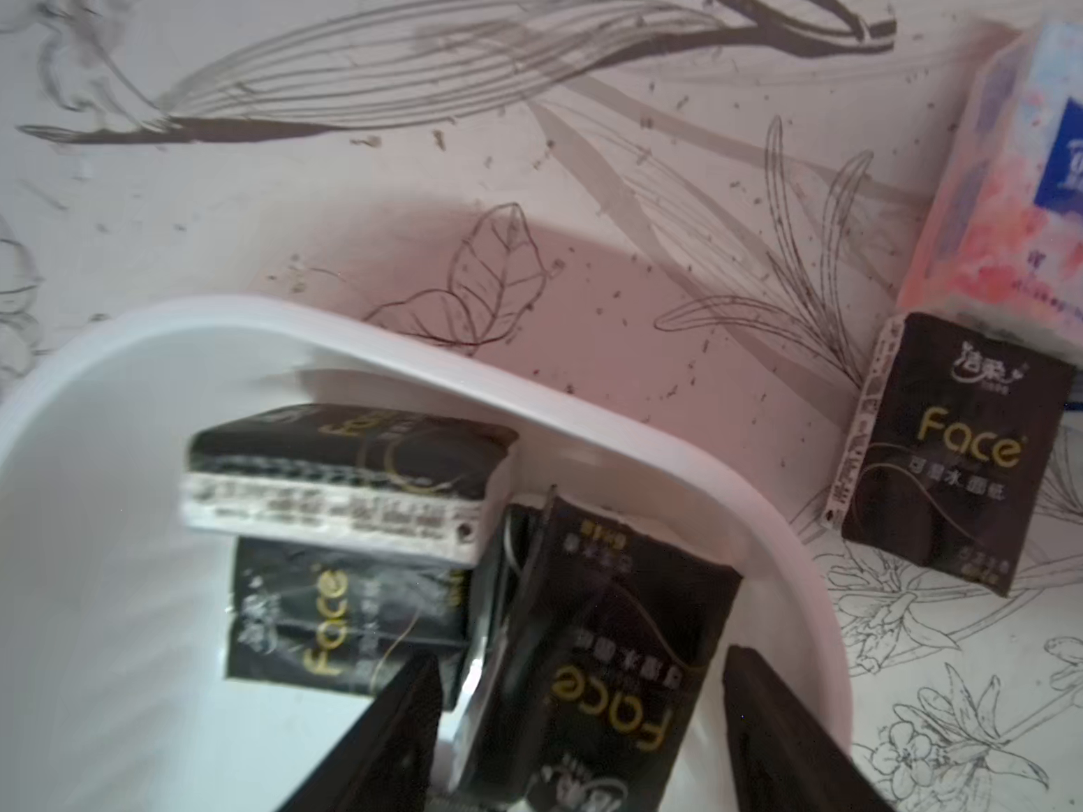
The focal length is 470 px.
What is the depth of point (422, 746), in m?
0.086
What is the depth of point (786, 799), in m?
0.071
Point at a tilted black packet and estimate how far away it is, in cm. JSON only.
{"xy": [621, 579], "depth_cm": 10.0}
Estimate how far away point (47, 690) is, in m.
0.101
